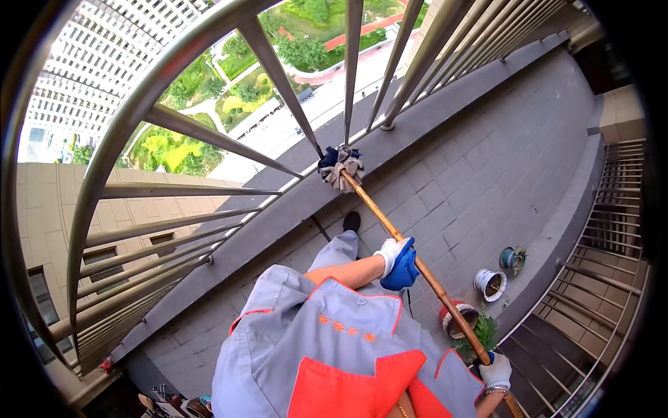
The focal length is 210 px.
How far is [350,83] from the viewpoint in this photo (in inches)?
14.45

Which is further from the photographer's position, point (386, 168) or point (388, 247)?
point (386, 168)

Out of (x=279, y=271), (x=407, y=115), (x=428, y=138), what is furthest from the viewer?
(x=428, y=138)

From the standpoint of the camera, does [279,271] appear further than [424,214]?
No

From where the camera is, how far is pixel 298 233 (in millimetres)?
1332

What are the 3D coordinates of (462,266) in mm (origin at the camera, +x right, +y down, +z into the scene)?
(922, 386, 1269)

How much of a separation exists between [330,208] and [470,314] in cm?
118.9

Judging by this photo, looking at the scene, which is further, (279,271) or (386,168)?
(386,168)

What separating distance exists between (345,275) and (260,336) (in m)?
0.262

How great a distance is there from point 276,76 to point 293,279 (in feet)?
0.982

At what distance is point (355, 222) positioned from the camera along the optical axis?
4.253 feet

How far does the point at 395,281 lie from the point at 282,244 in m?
0.966

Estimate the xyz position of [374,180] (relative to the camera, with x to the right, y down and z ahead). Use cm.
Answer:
(27.6, -19.9, 133.6)

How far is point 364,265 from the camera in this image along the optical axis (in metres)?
0.468

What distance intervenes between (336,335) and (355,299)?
0.263 feet

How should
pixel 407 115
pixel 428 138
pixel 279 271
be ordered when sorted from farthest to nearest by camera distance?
pixel 428 138 > pixel 407 115 > pixel 279 271

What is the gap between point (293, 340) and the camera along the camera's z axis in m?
0.190

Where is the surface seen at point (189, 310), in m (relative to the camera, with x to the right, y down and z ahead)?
(-1.215, 0.851, 1.405)

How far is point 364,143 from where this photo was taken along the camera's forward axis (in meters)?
0.968

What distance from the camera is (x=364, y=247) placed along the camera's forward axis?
4.261 feet

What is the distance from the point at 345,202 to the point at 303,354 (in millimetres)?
1144

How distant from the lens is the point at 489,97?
3.573 ft

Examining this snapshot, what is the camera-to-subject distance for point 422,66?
439mm
